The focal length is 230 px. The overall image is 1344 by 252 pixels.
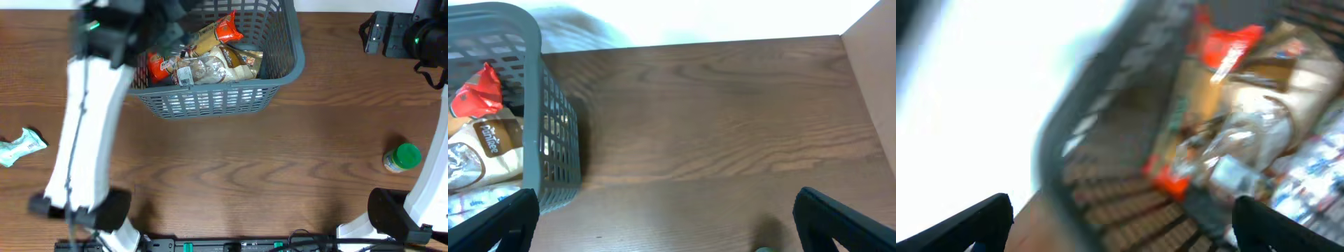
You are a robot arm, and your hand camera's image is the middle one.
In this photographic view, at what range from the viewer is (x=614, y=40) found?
57.8 cm

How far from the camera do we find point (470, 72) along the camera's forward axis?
38.8 cm

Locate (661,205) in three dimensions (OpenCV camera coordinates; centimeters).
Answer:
(-1.9, 17.4, 48.7)

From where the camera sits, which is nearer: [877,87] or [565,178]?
[565,178]

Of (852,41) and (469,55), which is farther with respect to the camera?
(852,41)

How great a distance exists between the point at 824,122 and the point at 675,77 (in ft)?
1.246

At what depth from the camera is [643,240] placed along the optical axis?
46.6 centimetres

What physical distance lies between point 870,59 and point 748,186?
1.405 ft

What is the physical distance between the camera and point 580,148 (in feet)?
1.715

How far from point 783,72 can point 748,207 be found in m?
0.355

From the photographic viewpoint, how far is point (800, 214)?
0.284 ft

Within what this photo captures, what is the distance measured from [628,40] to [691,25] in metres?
0.167

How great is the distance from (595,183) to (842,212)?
0.494m

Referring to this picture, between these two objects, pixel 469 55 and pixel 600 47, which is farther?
pixel 600 47

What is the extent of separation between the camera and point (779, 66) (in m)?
0.593

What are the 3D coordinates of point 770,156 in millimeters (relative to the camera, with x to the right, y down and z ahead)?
(231, 72, 522)

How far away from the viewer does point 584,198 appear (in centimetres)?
48.9

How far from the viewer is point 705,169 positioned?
512 mm

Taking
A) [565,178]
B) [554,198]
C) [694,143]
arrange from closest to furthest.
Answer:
[554,198] < [565,178] < [694,143]

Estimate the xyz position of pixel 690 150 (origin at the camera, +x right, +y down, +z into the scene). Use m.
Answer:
(0.047, 0.058, 0.525)

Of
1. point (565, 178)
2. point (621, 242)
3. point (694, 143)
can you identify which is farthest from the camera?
point (694, 143)

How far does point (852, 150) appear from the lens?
1.729ft

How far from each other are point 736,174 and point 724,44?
1.127ft
